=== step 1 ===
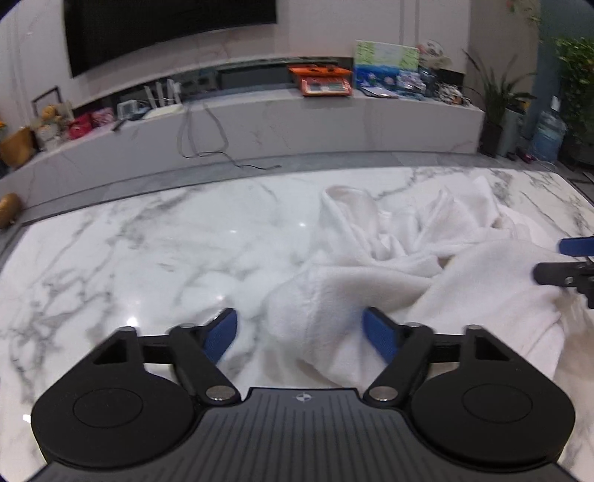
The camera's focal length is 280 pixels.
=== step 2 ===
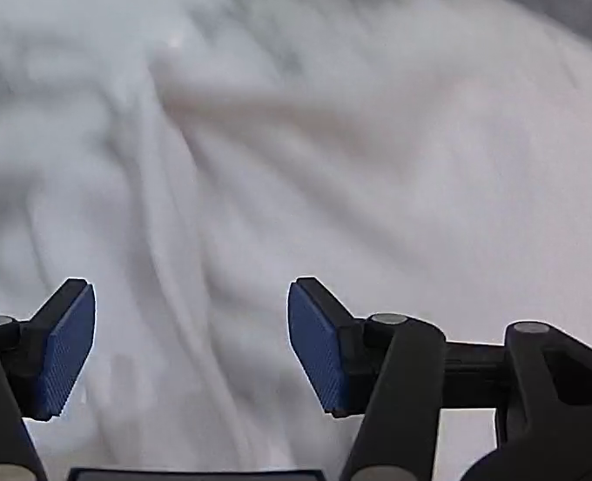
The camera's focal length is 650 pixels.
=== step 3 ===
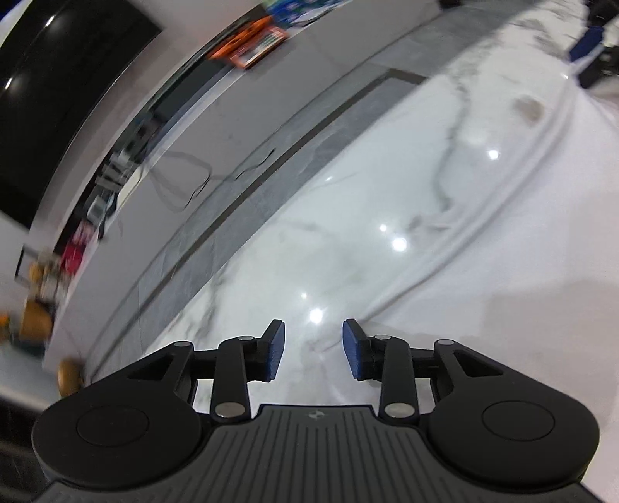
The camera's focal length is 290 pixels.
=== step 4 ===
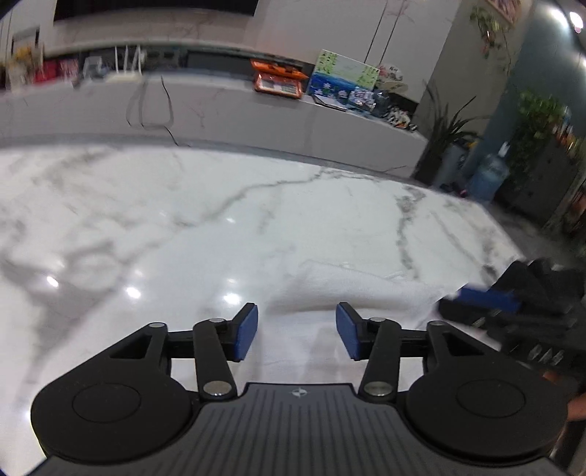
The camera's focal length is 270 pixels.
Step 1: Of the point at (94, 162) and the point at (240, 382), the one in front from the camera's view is the point at (240, 382).
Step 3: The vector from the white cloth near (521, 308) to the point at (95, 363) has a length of 6.4 ft.
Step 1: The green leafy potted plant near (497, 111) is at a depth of 4.1 ft.
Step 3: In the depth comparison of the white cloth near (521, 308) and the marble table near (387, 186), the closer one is the white cloth.
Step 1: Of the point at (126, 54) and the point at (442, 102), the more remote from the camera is the point at (442, 102).
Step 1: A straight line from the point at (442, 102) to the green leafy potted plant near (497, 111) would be 1.5 ft long.
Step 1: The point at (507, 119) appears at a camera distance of 4.2 ft.
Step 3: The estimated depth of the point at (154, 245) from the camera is 4.0 ft.
